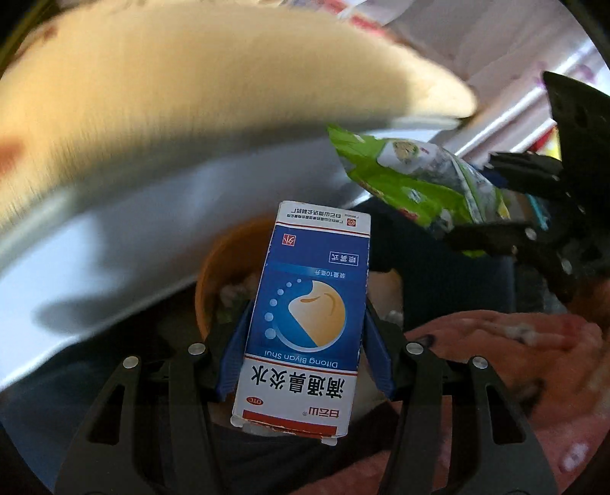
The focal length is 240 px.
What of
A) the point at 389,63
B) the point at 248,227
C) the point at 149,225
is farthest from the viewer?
the point at 248,227

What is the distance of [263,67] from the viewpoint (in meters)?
0.092

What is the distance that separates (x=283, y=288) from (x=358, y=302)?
0.035 metres

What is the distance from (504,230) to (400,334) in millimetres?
78

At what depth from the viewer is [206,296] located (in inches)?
10.73

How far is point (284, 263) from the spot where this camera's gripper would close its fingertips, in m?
0.035

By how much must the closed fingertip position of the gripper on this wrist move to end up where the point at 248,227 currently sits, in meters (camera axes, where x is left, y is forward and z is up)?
(0.076, 0.169, 0.061)

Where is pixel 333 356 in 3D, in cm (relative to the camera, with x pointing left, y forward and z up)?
(-1.1, 9.1, -4.6)

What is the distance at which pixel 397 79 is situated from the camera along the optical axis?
0.155m

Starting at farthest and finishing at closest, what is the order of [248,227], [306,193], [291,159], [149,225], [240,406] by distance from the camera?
[306,193]
[248,227]
[291,159]
[149,225]
[240,406]

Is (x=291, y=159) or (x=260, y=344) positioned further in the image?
(x=291, y=159)

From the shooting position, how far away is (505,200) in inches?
4.88

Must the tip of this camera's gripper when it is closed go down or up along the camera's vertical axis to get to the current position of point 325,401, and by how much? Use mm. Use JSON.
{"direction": "down", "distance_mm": 29}

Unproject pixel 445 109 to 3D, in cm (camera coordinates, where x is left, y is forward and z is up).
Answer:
(-19.6, 24.6, 19.5)

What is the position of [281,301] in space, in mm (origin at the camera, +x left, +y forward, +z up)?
(11, 103, -24)

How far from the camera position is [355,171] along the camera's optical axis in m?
0.117

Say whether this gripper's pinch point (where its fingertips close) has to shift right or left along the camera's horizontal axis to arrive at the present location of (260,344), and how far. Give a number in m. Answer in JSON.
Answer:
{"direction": "left", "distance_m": 0.020}

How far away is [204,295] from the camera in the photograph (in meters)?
0.256

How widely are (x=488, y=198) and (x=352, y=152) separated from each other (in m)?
0.099

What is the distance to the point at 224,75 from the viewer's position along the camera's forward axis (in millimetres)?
82

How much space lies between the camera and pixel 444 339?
6.77 inches

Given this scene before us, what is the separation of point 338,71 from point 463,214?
4.71 inches

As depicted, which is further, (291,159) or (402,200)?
(291,159)

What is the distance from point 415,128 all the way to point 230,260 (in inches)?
13.75

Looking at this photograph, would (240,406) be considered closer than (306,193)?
Yes

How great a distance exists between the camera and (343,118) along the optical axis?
0.159 meters

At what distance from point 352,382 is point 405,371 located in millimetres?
28
